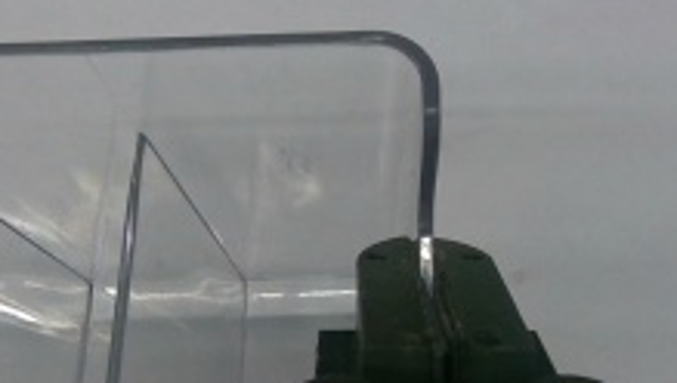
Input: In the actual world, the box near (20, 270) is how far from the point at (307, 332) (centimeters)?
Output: 8.9
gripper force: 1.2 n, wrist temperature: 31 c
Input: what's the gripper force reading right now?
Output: 1.2 n
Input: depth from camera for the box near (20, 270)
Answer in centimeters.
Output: 20.3
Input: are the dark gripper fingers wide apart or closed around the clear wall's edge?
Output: closed around the edge
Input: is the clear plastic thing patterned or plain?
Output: plain and see-through
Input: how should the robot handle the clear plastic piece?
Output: grip it gently but firmly by the edge so it doesn't crack, scratch or slip.
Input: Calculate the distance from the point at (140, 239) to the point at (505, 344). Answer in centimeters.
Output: 14.6
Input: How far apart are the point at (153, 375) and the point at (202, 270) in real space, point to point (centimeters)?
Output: 3.3
